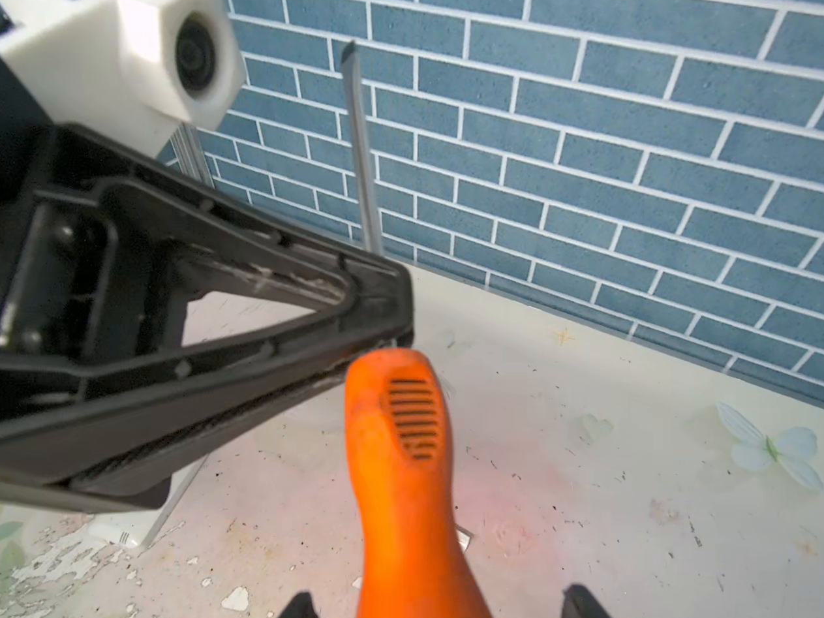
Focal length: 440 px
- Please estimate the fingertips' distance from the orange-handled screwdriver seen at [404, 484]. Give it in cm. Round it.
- 3 centimeters
